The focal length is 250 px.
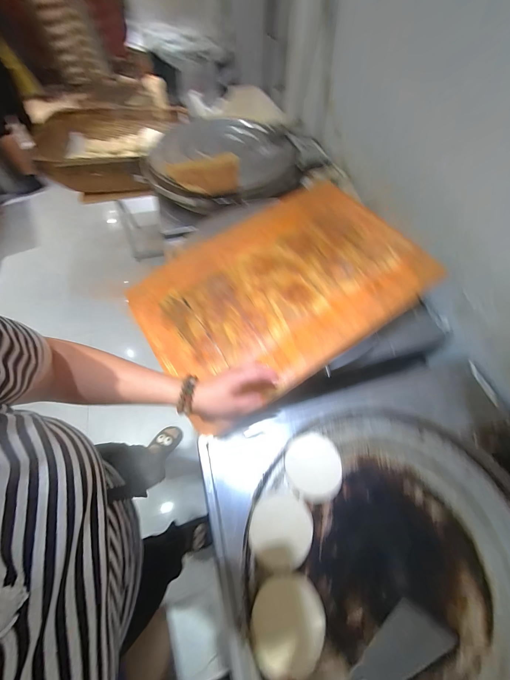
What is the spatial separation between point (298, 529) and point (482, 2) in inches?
62.74

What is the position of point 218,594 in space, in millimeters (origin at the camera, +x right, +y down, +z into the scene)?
(-141, 996, 968)

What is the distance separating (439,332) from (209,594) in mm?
1277

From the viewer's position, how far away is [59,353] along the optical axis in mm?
328

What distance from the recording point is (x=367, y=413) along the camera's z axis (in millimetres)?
545

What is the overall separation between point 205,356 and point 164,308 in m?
0.18

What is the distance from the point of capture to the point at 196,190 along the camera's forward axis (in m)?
0.82

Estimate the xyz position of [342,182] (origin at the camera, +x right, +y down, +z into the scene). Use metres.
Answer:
(0.302, -0.547, 0.857)

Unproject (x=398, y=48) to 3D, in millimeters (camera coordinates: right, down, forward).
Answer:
(525, -1066, 904)

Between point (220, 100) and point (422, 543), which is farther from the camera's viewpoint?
point (220, 100)

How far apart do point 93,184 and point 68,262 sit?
35.17 inches

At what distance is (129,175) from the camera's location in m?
1.24

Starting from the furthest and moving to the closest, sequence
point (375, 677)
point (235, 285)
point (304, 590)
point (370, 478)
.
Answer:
1. point (235, 285)
2. point (370, 478)
3. point (304, 590)
4. point (375, 677)

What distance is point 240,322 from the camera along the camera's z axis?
574 mm

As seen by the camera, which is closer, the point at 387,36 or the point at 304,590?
the point at 304,590

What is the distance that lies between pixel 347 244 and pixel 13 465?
713 millimetres

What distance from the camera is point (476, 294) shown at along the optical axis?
64.3 centimetres

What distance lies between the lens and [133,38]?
66.58 inches

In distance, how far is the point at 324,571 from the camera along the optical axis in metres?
0.43

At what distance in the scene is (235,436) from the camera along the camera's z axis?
0.57 meters

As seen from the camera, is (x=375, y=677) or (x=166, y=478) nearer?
(x=375, y=677)

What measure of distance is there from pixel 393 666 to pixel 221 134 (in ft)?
4.58

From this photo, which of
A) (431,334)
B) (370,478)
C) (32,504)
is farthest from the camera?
(431,334)
